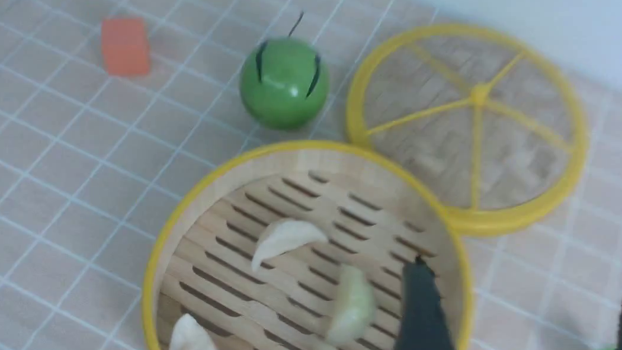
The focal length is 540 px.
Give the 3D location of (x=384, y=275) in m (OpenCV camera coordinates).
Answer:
(0.055, 0.076, 0.405)

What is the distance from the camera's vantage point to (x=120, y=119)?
468 millimetres

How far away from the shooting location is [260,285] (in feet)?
1.295

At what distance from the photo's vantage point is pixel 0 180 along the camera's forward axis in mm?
434

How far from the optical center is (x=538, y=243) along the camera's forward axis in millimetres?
447

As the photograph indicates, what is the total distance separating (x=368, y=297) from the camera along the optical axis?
0.389m

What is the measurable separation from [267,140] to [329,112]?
0.063 m

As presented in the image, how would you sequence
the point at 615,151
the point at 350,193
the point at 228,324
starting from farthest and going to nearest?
1. the point at 615,151
2. the point at 350,193
3. the point at 228,324

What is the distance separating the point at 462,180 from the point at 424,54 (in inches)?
5.03

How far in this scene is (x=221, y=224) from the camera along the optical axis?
0.410m

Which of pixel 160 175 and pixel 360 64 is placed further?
pixel 360 64

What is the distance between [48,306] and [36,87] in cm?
20.5

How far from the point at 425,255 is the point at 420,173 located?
0.221 ft

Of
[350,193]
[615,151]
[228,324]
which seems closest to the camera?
[228,324]

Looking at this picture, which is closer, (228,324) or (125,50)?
(228,324)

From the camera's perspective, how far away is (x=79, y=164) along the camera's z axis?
444 mm

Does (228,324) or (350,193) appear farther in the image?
(350,193)

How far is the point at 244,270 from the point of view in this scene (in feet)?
1.306

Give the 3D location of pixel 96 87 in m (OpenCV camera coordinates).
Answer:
(-0.194, -0.079, 0.484)

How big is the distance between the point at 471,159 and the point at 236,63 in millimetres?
233

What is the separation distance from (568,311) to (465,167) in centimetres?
13.6

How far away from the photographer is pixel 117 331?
38.2 cm

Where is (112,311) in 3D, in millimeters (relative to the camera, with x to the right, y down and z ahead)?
(-143, 99, 389)
